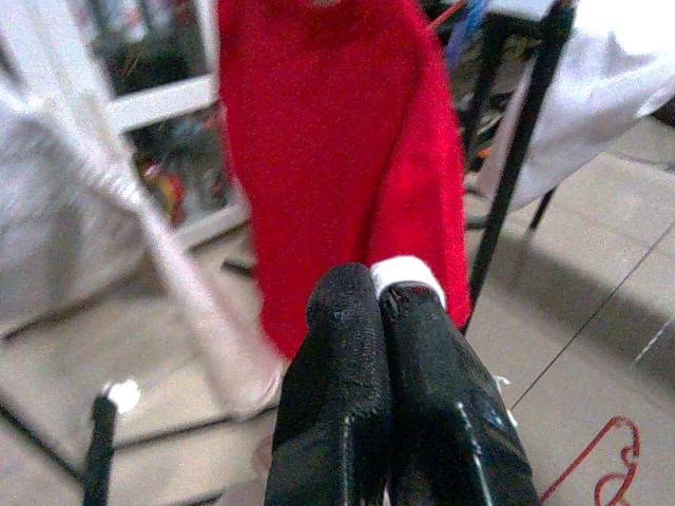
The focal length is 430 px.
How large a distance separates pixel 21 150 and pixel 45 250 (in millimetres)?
86

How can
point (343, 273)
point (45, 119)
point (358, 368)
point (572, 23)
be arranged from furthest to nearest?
point (572, 23)
point (45, 119)
point (343, 273)
point (358, 368)

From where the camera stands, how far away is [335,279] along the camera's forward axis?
0.273ft

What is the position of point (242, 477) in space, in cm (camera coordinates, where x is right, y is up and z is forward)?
(-18.5, -41.3, 78.3)

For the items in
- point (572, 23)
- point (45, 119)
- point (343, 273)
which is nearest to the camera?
point (343, 273)

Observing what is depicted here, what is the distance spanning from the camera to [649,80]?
1.548 ft

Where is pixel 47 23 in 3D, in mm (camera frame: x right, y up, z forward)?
(-521, 404, 753)

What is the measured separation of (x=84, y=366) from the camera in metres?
0.923

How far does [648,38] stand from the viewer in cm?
46.3

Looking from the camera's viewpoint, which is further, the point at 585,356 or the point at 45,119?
the point at 585,356

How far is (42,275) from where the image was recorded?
32.8 cm

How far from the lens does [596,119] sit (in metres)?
0.524

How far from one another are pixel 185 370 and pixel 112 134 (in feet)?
1.717

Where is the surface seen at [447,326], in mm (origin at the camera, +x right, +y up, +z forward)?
(18, -12, 72)

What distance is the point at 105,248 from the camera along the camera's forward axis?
1.115 feet

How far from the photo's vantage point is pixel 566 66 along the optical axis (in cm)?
51.6

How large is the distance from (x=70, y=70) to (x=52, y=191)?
694 millimetres

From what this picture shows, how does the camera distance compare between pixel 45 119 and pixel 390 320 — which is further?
pixel 45 119

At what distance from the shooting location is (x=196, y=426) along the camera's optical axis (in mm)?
832

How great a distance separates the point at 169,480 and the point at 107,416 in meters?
0.162

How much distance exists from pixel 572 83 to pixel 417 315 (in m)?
0.563

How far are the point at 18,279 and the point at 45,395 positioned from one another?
72.9 cm

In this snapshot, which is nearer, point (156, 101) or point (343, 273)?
point (343, 273)
